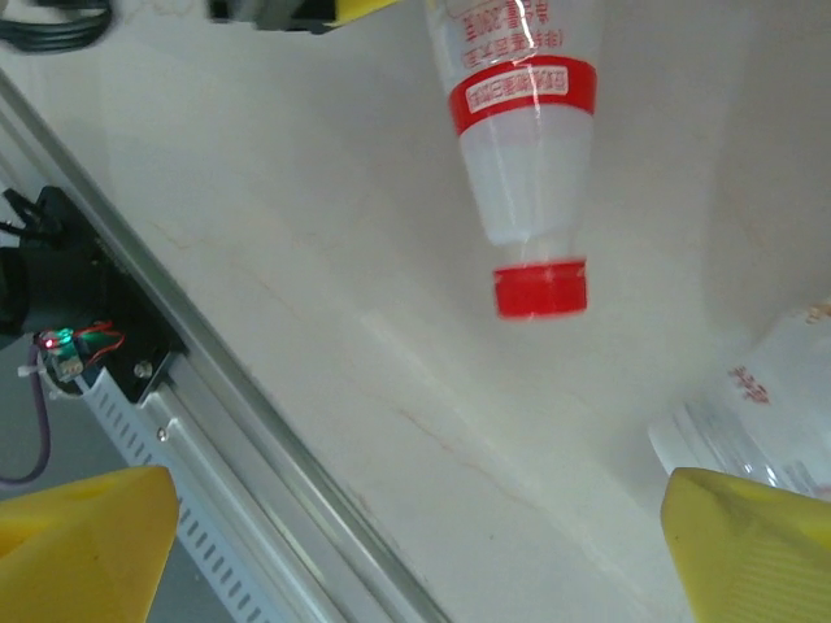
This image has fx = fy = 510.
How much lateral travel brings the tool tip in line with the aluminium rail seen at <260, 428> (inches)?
Left: 4.2 in.
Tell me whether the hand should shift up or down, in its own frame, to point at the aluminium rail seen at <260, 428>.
Down.
